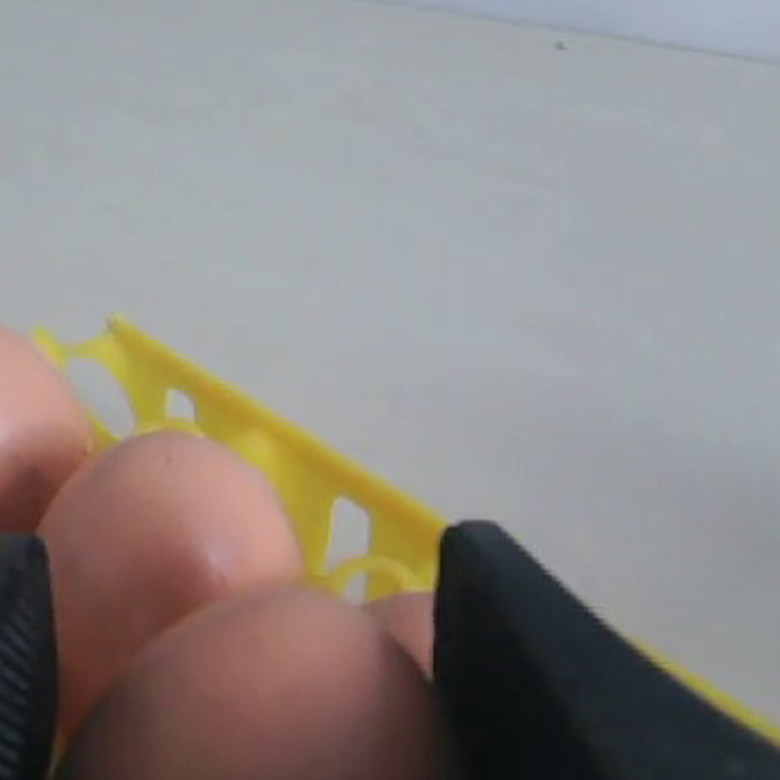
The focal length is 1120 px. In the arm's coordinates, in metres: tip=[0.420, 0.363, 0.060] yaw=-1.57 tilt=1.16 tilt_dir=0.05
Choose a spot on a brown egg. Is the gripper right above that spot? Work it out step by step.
Brown egg: at (265, 758)
Where the gripper would land: below the image
Offset right in the image ~ 0.002 m
Offset up in the image ~ -0.022 m, ignoring height (the point only appears above the landing spot because of the viewpoint)
Image right, in the arm's axes = (cos(yaw), sin(yaw)) = (cos(-1.57), sin(-1.57)) = (0.001, -1.000)
Image up, in the arm's axes = (-sin(yaw), cos(yaw)) = (1.000, 0.001)
Move = offset right * image right + offset up * image up = 0.002 * (0.001, -1.000) + (-0.022) * (1.000, 0.001) = (-0.022, -0.002) m
Goal = tip + move = (0.420, 0.363) + (-0.022, -0.002) = (0.398, 0.361) m
Length of the move = sqrt((-0.022)**2 + (-0.002)**2) = 0.022 m
Lined up (within 0.02 m)? 0.022 >= 0.02, so no
